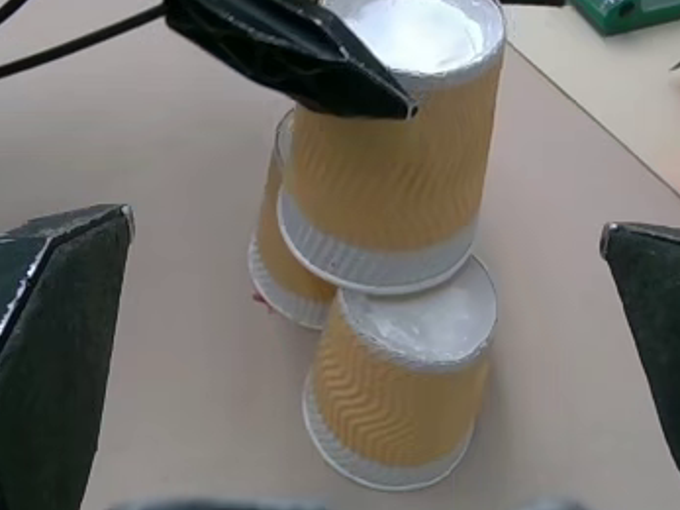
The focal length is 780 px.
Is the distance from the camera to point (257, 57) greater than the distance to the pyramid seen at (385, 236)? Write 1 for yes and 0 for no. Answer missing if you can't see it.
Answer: 0
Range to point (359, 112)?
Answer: ~0.196 meters
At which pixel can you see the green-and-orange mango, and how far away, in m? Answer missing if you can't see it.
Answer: missing
